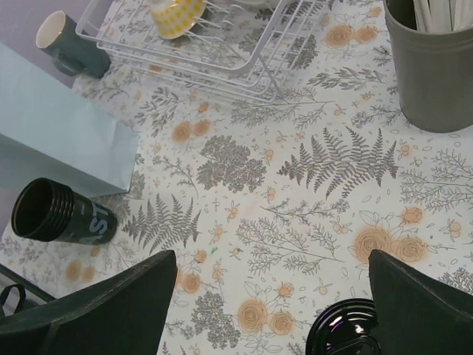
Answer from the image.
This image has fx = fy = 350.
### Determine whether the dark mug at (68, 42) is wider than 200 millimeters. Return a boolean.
false

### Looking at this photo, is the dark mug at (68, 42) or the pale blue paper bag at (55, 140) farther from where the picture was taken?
dark mug

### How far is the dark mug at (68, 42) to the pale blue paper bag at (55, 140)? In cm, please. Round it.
28

